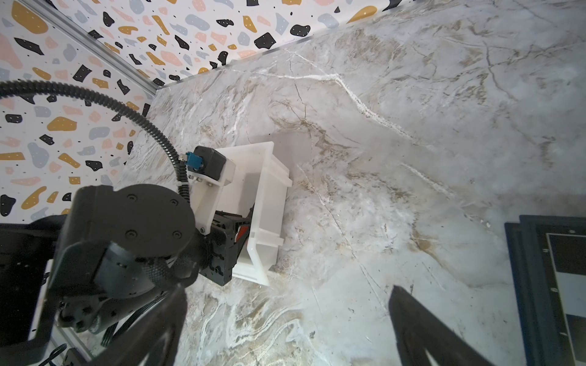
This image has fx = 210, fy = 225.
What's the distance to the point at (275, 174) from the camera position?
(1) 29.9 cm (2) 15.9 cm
1
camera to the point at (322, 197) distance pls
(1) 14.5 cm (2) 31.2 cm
2
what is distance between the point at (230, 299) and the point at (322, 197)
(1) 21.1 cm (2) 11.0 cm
1
